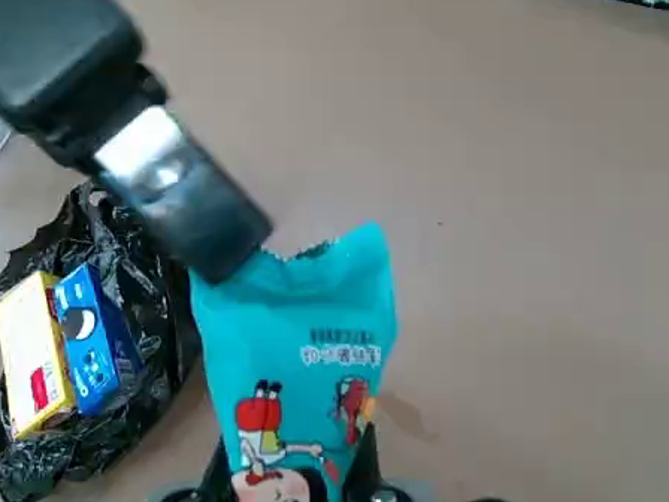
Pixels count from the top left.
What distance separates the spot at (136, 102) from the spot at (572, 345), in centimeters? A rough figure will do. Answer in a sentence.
The direct distance between the spot at (136, 102) and the spot at (572, 345) works out to 47 cm.
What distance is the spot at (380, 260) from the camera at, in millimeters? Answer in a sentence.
Measured from the camera, the spot at (380, 260) is 148 mm away.
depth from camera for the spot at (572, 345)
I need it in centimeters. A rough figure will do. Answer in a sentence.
The estimated depth of the spot at (572, 345) from the camera is 51 cm.
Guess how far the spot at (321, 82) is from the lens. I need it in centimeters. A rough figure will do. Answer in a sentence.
The distance from the camera to the spot at (321, 82) is 73 cm.
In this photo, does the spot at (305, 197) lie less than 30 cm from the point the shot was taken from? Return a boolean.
False
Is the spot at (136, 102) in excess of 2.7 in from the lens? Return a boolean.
True
